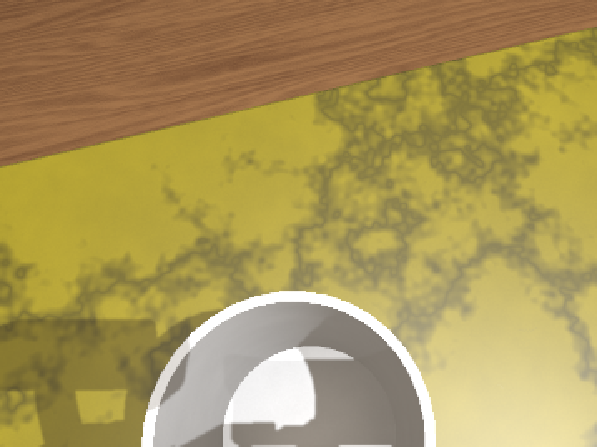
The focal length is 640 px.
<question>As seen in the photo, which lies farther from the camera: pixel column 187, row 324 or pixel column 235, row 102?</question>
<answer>pixel column 235, row 102</answer>
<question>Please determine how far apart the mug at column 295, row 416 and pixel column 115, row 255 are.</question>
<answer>11.6 cm</answer>
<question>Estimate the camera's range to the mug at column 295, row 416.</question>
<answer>28.4 cm</answer>
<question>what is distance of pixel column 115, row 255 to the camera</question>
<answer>31.7 cm</answer>
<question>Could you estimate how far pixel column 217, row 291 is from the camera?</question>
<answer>30.8 cm</answer>
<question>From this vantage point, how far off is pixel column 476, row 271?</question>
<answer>30.2 cm</answer>
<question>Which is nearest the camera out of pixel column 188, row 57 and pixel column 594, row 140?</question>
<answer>pixel column 594, row 140</answer>
